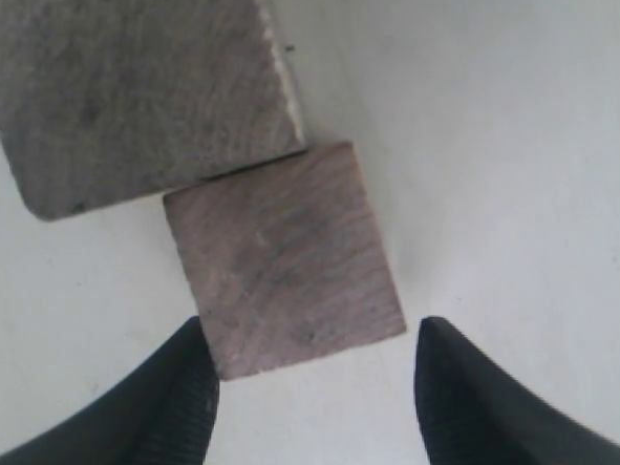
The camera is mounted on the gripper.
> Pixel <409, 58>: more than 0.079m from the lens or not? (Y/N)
Y
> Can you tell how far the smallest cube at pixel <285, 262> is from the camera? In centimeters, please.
In this image, the depth of the smallest cube at pixel <285, 262> is roughly 9.9cm.
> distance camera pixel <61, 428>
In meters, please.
From the viewpoint of this photo, pixel <61, 428> is 0.075m away.
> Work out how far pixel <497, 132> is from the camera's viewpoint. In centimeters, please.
Pixel <497, 132> has a depth from the camera of 13.4cm.
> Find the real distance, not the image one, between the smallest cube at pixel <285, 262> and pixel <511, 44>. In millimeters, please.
A string stretched from the smallest cube at pixel <285, 262> to pixel <511, 44> would measure 83mm.
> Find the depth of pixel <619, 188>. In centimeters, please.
Pixel <619, 188> has a depth from the camera of 13.5cm.
